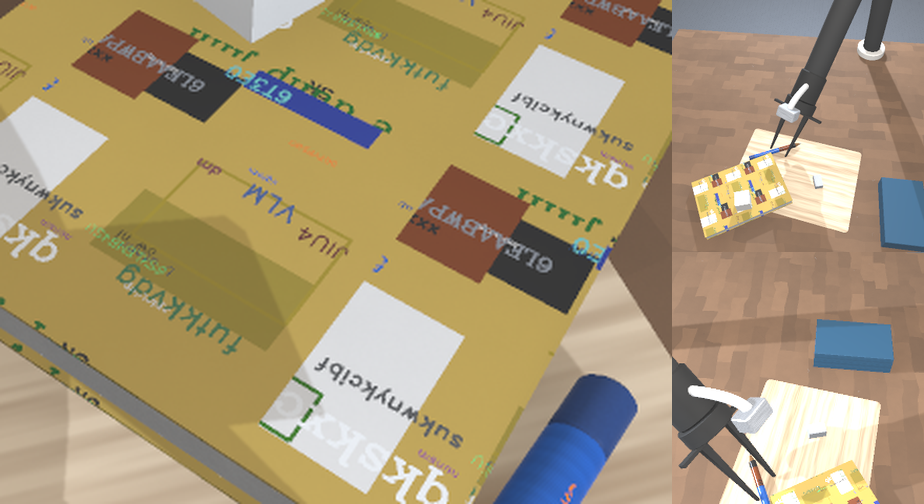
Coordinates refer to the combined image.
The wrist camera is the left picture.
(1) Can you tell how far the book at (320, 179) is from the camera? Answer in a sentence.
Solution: Seen from the camera, the book at (320, 179) lies at a depth of 16.7 centimetres.
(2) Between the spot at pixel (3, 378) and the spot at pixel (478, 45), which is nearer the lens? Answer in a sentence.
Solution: For the spot at pixel (478, 45) versus the spot at pixel (3, 378), closer to the camera is the spot at pixel (3, 378).
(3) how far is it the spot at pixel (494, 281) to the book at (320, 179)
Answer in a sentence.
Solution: The distance separating the spot at pixel (494, 281) and the book at (320, 179) is roughly 3.9 centimetres.
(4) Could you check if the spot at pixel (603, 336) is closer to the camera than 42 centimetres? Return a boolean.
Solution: True
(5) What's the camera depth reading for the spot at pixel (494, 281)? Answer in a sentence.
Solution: Judging by eye, the spot at pixel (494, 281) is 15.7 centimetres from the camera.
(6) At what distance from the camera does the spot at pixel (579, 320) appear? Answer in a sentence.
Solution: The spot at pixel (579, 320) appears at a camera distance of 17.6 centimetres.
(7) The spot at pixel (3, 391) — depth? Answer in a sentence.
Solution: In this image, the depth of the spot at pixel (3, 391) is roughly 15.0 centimetres.
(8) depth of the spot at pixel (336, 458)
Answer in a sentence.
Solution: Along the camera's viewing axis, the spot at pixel (336, 458) is 13.3 centimetres out.
